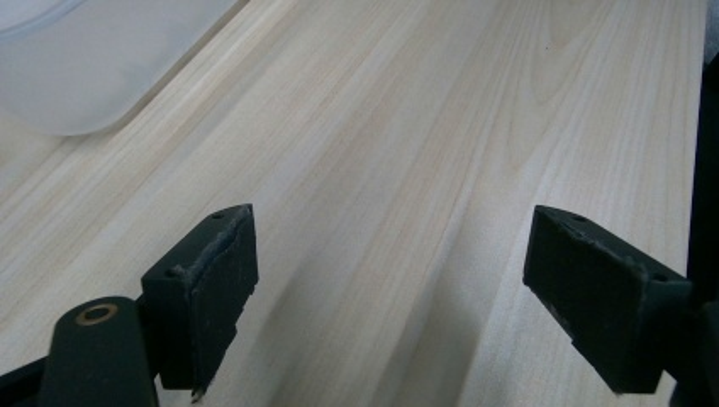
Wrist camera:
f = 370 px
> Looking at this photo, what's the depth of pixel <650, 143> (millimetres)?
158 mm from the camera.
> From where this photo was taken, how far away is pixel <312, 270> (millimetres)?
Depth: 124 mm.
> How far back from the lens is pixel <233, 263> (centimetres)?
About 7.7 cm from the camera.
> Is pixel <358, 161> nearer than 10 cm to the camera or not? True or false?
False
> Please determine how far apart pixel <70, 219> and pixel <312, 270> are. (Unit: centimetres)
It's about 8.6 cm.
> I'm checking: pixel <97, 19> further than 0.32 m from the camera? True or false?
False
